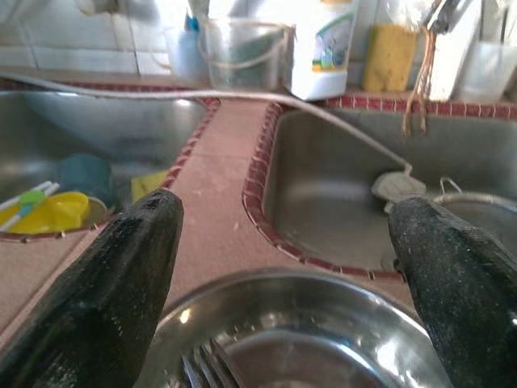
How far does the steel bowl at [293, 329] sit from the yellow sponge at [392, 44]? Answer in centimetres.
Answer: ~44.3 cm.
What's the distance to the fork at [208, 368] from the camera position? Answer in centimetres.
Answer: ~14.2 cm.
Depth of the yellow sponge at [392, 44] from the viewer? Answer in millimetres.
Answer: ~461 mm.
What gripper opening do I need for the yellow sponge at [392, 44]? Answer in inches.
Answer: ~2.5 in.
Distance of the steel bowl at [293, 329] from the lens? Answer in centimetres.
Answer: ~15.8 cm.
